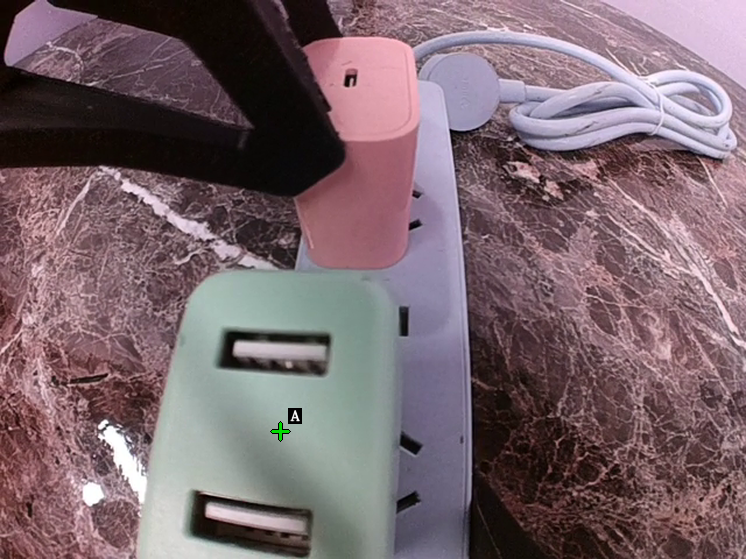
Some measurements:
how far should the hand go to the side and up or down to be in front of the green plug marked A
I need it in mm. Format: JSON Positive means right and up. {"right_mm": -8, "up_mm": 59}
